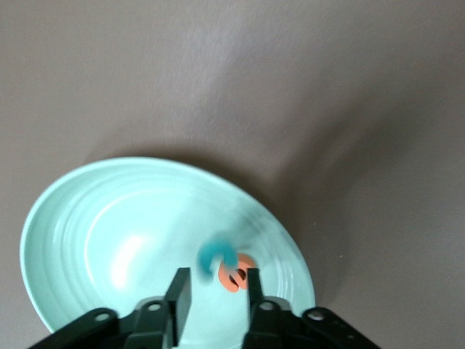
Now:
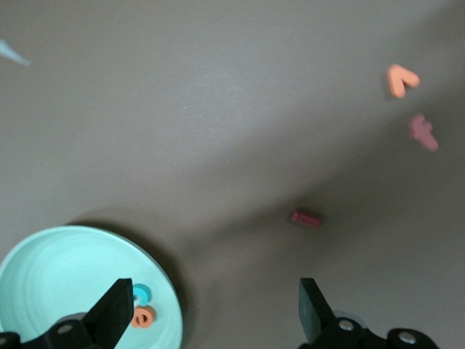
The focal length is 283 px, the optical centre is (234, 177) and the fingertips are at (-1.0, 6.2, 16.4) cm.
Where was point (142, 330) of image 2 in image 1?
[243, 291]
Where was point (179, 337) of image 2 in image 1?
[306, 280]
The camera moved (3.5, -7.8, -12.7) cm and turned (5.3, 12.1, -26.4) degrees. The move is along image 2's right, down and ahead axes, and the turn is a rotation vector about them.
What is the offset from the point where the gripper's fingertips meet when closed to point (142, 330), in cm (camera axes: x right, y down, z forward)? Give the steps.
Same point in image 1: (243, 291)
Lens distortion: too large to triangulate
Depth by eye ≈ 30.4 cm
Right of the camera ≈ -10.1 cm
Down from the camera ≈ 16.6 cm
Offset = (right, down, depth) − fingertips = (-10.1, 16.6, 30.4) − (-1.0, 6.2, 16.4) = (-9.1, 10.4, 14.0) cm
If I closed now, would that point be between the fingertips? no
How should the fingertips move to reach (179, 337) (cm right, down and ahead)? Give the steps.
Same point in image 1: (306, 280)
Lens distortion: too large to triangulate
Depth by eye ≈ 28.1 cm
Right of the camera ≈ -5.6 cm
Down from the camera ≈ 16.1 cm
Offset = (right, down, depth) − fingertips = (-5.6, 16.1, 28.1) − (-1.0, 6.2, 16.4) = (-4.6, 9.9, 11.7) cm
If I closed now, would that point be between the fingertips? no
